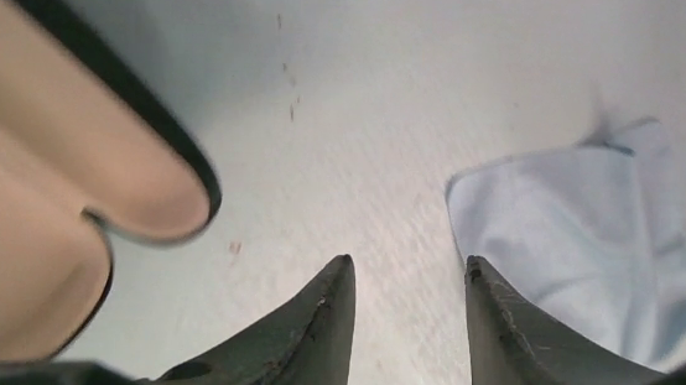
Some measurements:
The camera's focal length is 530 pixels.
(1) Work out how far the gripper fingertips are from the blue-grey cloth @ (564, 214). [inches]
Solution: approx. 4.6in
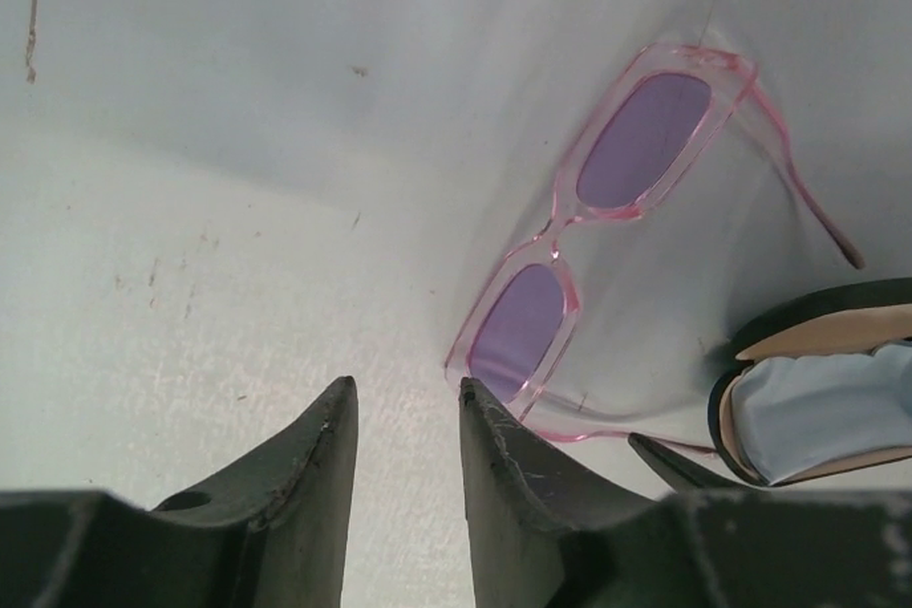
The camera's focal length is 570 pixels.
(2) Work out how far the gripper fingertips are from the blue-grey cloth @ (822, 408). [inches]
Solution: approx. 10.4in
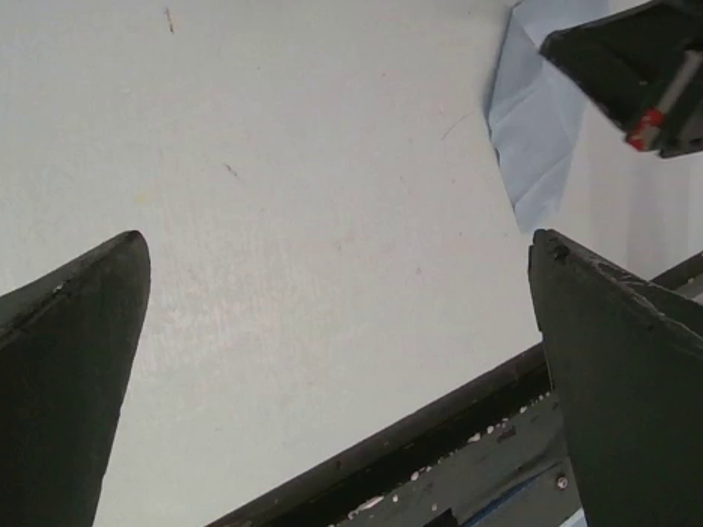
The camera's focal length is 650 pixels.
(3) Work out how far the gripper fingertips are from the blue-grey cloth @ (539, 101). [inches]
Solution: approx. 11.8in
